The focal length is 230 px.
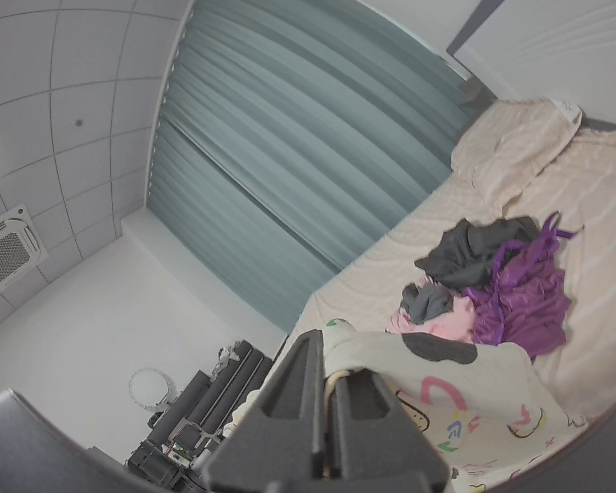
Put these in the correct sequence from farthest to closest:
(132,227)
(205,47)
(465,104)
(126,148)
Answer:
(132,227), (126,148), (205,47), (465,104)

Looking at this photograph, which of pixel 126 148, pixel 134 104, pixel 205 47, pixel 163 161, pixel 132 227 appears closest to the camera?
pixel 205 47

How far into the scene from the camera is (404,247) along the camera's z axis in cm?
104.7

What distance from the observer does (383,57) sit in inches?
42.41

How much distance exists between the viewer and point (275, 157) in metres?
1.748

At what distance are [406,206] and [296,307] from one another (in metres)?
1.720

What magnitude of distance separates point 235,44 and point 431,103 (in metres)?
1.577

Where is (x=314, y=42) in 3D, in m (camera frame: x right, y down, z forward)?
(0.028, -1.371, 1.156)

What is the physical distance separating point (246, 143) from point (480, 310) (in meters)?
1.940

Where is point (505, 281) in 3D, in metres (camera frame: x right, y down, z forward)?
(0.373, 0.080, 0.343)

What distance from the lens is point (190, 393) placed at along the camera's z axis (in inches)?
85.26

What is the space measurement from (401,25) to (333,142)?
909 millimetres

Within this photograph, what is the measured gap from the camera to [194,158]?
2.109m

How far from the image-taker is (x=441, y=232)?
808mm

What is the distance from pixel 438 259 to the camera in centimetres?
56.1

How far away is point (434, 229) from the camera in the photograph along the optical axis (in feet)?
2.879

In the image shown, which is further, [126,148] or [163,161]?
[163,161]

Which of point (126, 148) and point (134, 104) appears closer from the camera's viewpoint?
point (134, 104)

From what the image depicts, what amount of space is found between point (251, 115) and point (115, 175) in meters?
1.910

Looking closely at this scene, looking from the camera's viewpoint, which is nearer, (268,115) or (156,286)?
(268,115)

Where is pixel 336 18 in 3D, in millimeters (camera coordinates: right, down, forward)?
(175, -1473, 1015)

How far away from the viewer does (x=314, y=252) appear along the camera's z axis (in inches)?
83.38

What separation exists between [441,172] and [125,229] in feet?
12.885
